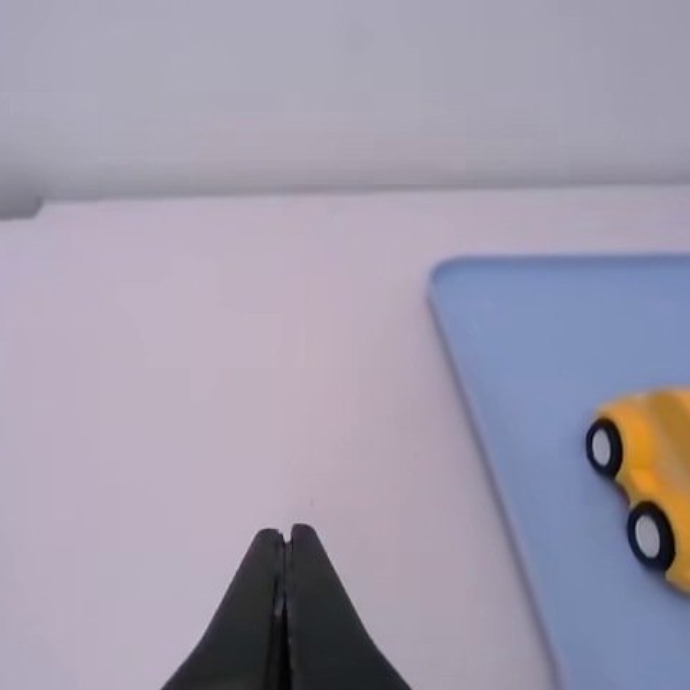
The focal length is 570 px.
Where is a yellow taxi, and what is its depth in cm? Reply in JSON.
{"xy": [684, 480], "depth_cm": 23.6}
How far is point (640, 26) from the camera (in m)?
0.476
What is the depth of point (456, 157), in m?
0.545
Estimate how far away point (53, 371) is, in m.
0.355
